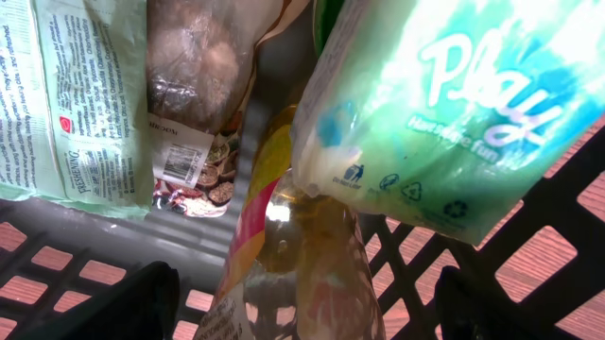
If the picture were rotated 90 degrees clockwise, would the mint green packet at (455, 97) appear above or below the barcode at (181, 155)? below
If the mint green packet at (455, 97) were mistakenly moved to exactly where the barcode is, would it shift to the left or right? left
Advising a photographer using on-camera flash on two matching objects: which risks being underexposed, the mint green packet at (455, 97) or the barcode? the barcode
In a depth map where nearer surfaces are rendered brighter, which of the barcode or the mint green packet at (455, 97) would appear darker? the barcode
